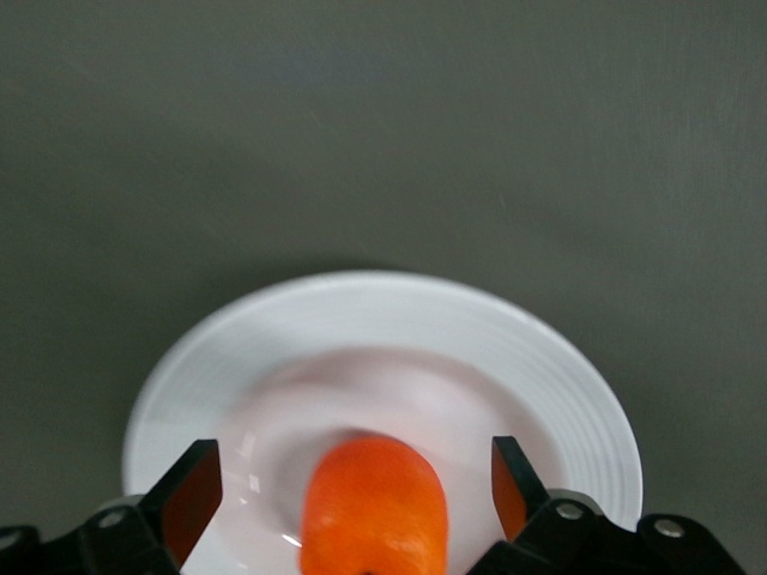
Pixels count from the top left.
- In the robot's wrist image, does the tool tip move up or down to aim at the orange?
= down
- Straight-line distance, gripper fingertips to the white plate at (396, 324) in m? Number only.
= 0.054
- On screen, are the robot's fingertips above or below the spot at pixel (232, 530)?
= above
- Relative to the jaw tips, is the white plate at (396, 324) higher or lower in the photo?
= higher
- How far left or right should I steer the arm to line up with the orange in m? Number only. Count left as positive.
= -0.005
